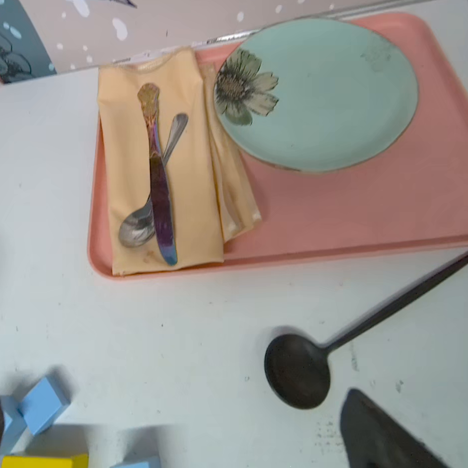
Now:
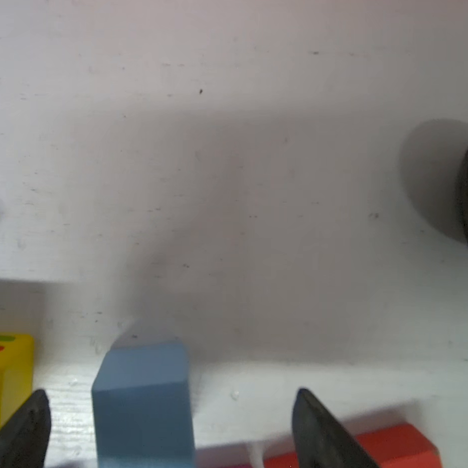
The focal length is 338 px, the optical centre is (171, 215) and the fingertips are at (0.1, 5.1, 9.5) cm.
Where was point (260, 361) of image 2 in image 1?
[198, 467]
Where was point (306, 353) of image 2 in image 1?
[222, 460]
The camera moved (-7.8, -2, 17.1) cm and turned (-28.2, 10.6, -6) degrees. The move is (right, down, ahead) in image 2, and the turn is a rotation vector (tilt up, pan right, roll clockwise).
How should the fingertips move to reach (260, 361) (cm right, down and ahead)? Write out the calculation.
In image 1: (198, 467)
Lens distortion: small
Without the rotation = (198, 467) rotated by (28.2, -10.6, 6) degrees = (121, 265)
Disparity in x = 121 − 260 = -139 px
Pixels from centre = 121 − 171 = -50 px
Depth = (focal length × move right − pixels from centre × move ahead) / disparity = (338 × (-7.8) − (-50) × 17.1) / (-139) = (-2636.4 − (-855)) / (-139) = -1781.4 / (-139) = 12.8 cm
Right of the camera ≈ 3.4 cm
Down from the camera ≈ 5.2 cm
From the fingertips = (right, down, depth) − fingertips = (3.4, 5.2, 12.8) − (0.1, 5.1, 9.5) = (3.3, 0.1, 3.3) cm
Between the fingers? no
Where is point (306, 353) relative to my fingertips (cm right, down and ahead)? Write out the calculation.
In image 1: (222, 460)
Lens distortion: small
Without the rotation = (222, 460) rotated by (28.2, -10.6, 6) degrees = (141, 260)
Disparity in x = 141 − 306 = -165 px
Pixels from centre = 141 − 171 = -30 px
Depth = (focal length × move right − pixels from centre × move ahead) / disparity = (338 × (-7.8) − (-30) × 17.1) / (-165) = (-2636.4 − (-513)) / (-165) = -2123.4 / (-165) = 12.9 cm
Right of the camera ≈ 5.2 cm
Down from the camera ≈ 4.9 cm
From the fingertips = (right, down, depth) − fingertips = (5.2, 4.9, 12.9) − (0.1, 5.1, 9.5) = (5.1, -0.2, 3.4) cm
Between the fingers? no
